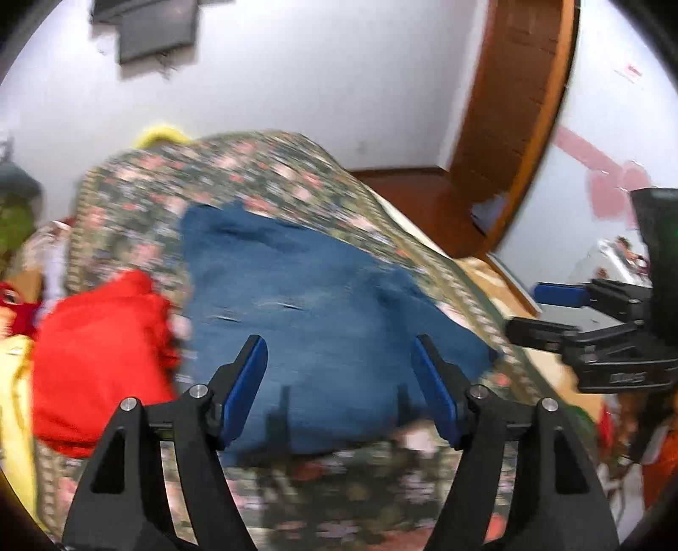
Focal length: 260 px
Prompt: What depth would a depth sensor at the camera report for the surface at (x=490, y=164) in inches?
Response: 62.6 in.

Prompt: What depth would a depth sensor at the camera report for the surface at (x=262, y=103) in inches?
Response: 45.1 in.

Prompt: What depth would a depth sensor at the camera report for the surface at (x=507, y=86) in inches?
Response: 46.4 in.

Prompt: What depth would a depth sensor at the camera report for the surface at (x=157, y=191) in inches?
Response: 17.9 in.

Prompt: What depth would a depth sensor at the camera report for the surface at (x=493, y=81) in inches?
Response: 49.6 in.

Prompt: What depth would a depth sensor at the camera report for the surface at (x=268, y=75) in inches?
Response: 40.8 in.

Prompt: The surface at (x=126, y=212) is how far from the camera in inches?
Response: 15.7 in.

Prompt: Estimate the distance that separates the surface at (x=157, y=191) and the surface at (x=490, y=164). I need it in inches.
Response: 79.2 in.

